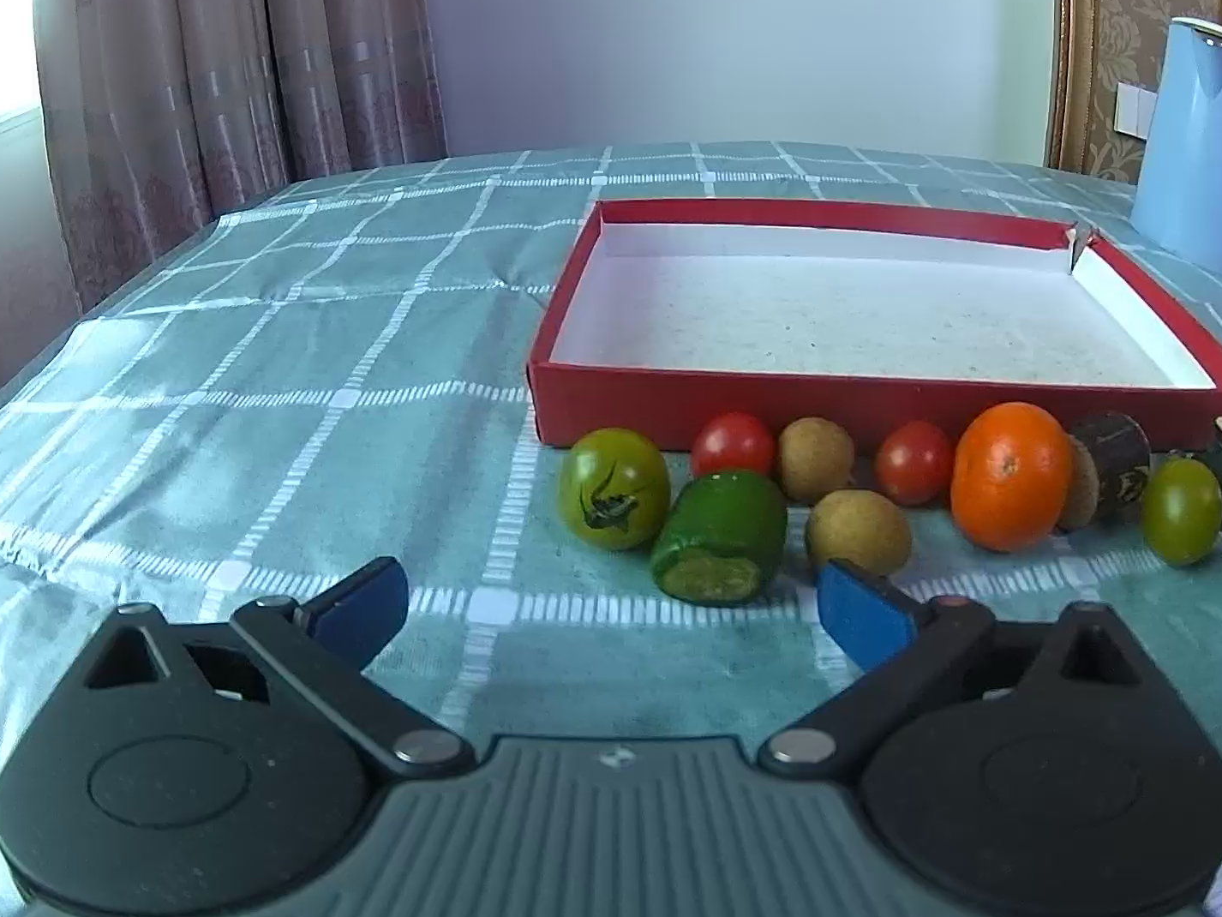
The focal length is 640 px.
width check, the cut green fruit at (x=717, y=552) vs 7 cm: is it wider
1: No
2: Yes
1: No

Find which of the cut green fruit at (x=717, y=552) and the tray lies farther from the camera.
1: the cut green fruit
2: the tray
2: the tray

To grasp the green tomato at (x=613, y=478), what opening width is needed?
1: 8.8 cm
2: 3.1 cm
3: 5.2 cm
2: 3.1 cm

So how far is the cut green fruit at (x=717, y=552) from the tray at (x=865, y=315)?
1: 63.6 cm
2: 35.0 cm
3: 115.6 cm
4: 19.3 cm
4: 19.3 cm

